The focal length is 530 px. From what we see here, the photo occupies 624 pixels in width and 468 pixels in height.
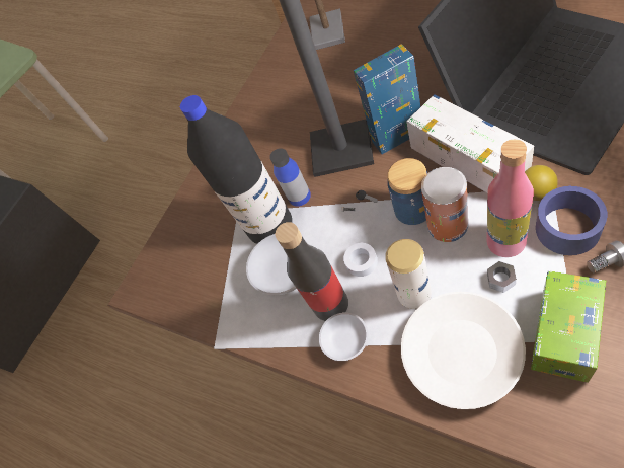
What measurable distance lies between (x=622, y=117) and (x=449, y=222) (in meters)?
0.369

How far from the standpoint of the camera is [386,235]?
0.896m

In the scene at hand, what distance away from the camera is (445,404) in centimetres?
71.0

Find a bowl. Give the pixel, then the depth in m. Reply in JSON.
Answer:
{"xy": [343, 336], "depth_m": 0.821}

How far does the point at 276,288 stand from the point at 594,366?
0.487 metres

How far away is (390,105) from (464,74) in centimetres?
14.5

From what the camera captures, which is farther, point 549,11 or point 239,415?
point 239,415

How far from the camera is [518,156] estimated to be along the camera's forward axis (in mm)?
634

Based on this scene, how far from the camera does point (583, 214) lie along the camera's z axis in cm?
81.9

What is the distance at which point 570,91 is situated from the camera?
928mm

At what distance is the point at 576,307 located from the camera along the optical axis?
26.93 inches

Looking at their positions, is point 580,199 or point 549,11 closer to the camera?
point 580,199

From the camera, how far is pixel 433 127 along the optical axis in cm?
89.1

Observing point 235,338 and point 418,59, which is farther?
point 418,59

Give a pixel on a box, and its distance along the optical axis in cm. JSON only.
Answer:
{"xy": [460, 141], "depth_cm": 86.1}

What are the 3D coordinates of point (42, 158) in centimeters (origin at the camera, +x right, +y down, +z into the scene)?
(-116.3, -32.5, 236.7)

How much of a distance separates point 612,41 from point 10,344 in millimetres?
1895

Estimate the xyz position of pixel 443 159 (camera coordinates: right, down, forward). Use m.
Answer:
(0.228, -0.129, 0.914)

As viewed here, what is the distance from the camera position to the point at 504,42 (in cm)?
96.4

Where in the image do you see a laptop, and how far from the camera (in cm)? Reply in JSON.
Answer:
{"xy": [542, 68], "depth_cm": 97.1}
